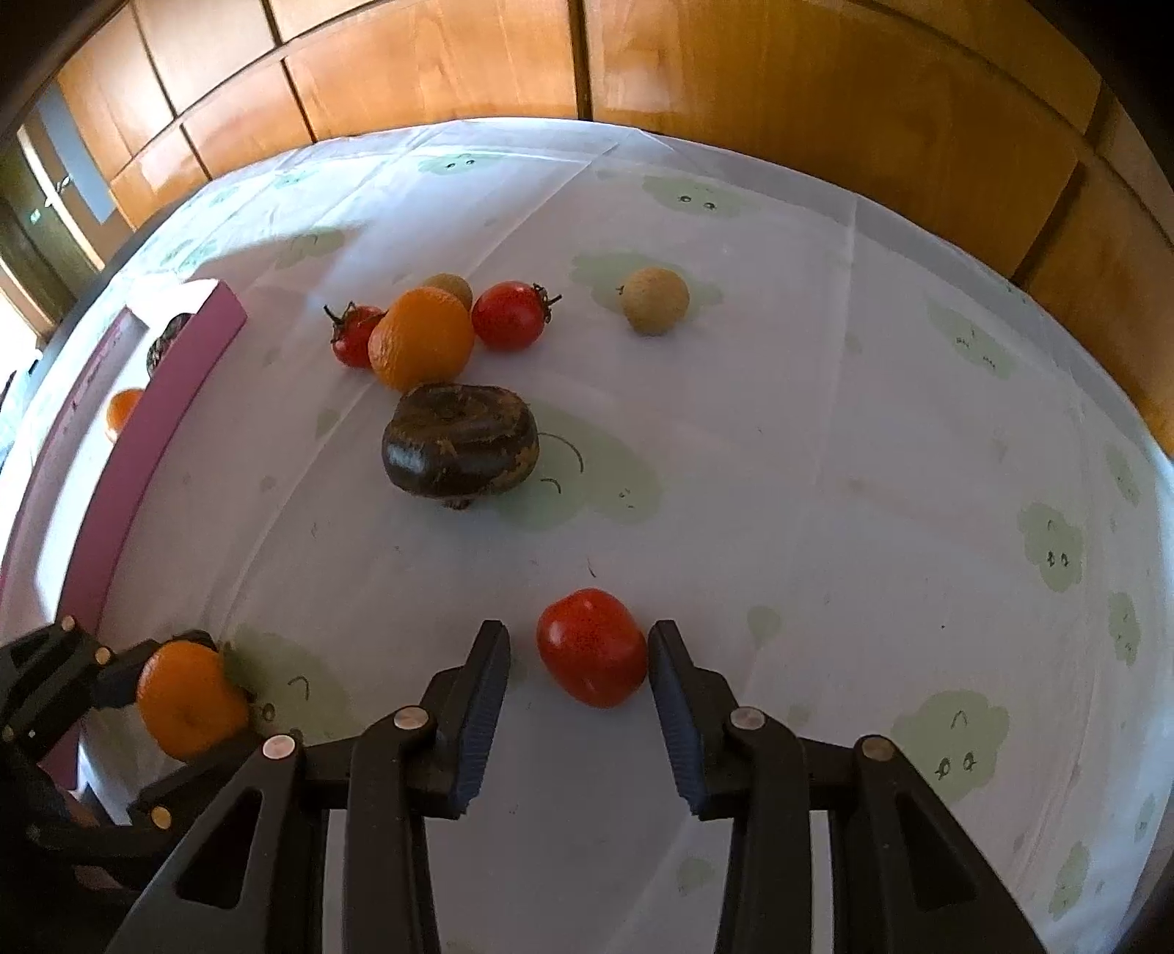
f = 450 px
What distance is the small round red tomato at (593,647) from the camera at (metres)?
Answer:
0.105 m.
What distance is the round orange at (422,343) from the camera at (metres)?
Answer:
0.134 m.
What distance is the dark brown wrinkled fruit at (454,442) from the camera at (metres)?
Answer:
0.115 m.
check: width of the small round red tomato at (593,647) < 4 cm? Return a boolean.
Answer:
True
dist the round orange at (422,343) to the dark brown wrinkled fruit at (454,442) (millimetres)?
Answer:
45 mm.
